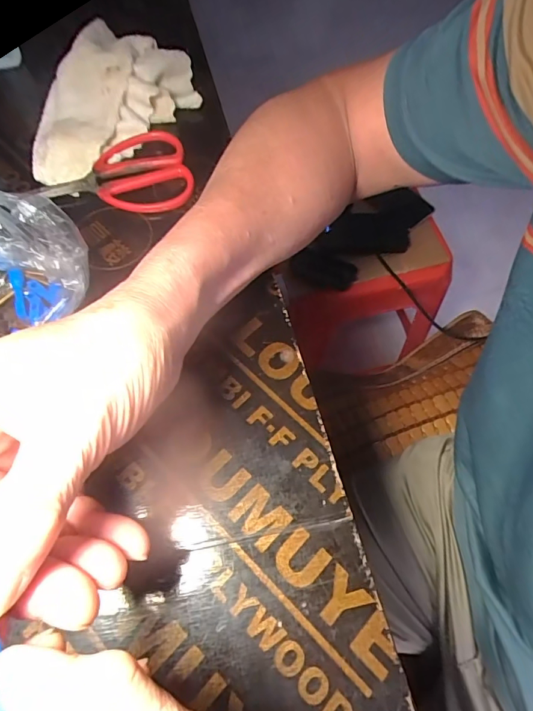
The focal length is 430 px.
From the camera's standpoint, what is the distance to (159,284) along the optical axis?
0.207 metres

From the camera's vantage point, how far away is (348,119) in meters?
0.315

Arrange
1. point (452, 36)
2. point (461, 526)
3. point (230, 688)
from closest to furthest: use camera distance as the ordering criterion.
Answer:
point (230, 688) → point (452, 36) → point (461, 526)

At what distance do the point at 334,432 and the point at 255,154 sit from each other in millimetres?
427

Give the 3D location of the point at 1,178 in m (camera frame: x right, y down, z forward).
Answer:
(-0.226, -0.151, 0.368)

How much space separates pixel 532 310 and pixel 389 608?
0.340 m

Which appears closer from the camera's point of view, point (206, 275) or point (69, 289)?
point (206, 275)

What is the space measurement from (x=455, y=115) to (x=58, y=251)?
277mm

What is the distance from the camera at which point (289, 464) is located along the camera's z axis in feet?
0.885

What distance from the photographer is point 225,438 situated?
10.85 inches

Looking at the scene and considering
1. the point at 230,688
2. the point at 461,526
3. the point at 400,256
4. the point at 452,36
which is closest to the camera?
the point at 230,688

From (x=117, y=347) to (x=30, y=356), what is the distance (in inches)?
1.30

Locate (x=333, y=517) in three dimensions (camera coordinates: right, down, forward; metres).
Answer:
(0.040, 0.096, 0.257)

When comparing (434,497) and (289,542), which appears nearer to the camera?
(289,542)

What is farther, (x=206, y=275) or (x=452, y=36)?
(x=452, y=36)

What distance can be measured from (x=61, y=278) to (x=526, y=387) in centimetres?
34.0

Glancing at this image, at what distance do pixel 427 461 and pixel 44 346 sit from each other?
44.8 centimetres

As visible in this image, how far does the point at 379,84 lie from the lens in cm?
29.7

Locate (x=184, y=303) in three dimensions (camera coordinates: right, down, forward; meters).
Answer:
(-0.040, -0.025, 0.210)

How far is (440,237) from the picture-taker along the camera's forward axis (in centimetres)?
77.6

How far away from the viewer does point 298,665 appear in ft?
0.735

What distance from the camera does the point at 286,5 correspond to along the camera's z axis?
25.8 centimetres

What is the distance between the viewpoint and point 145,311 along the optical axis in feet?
0.630
